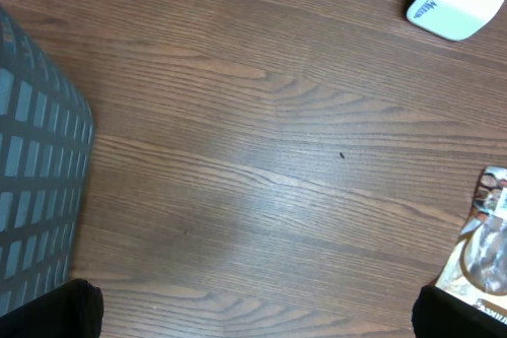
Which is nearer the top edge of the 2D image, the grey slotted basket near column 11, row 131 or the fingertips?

The grey slotted basket near column 11, row 131.

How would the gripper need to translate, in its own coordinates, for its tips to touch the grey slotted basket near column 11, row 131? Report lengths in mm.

Left: 155 millimeters, then up: 11 millimeters, then forward: 130 millimeters.

